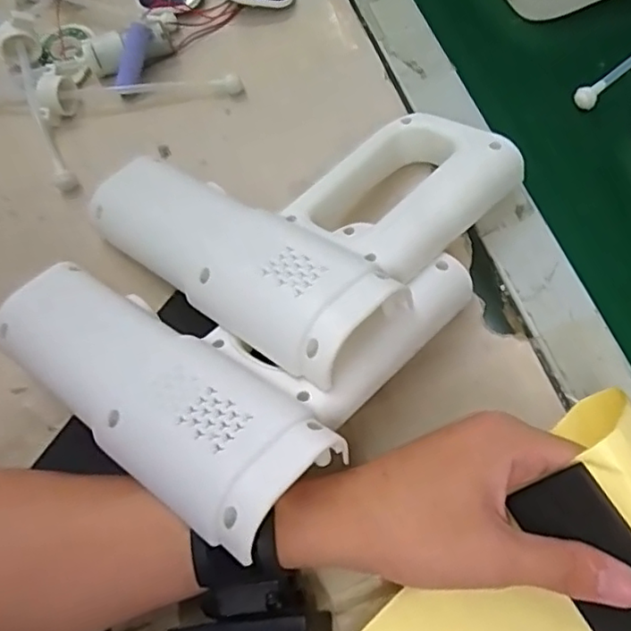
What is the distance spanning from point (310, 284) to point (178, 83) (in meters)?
0.233

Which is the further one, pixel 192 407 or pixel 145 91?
pixel 145 91

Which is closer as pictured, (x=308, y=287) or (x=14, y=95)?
(x=308, y=287)

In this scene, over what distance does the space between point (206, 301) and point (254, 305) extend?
3.7 centimetres

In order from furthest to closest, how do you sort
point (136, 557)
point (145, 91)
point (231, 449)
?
point (145, 91), point (136, 557), point (231, 449)

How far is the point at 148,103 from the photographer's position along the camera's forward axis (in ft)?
1.452

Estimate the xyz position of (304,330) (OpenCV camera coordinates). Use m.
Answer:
(-0.005, 0.006, 0.284)

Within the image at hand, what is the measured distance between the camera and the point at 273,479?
0.254m

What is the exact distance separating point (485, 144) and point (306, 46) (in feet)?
0.594

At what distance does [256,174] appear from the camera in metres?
0.457

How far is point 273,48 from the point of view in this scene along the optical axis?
0.444m

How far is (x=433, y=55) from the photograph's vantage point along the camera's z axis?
405 millimetres

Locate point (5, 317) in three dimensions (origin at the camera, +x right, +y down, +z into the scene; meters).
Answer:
(-0.168, 0.000, 0.348)

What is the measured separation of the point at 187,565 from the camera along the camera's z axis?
0.940ft

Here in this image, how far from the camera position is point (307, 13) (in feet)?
1.460

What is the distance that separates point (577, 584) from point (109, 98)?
0.412 meters

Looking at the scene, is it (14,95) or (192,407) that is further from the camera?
(14,95)

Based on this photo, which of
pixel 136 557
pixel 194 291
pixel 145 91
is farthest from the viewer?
pixel 145 91

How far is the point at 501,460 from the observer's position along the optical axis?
261 millimetres

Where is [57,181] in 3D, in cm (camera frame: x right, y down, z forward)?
(-17.0, -9.0, 41.3)

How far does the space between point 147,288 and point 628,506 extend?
298 millimetres

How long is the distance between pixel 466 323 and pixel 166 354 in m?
0.161

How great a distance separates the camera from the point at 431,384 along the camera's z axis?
1.141 ft
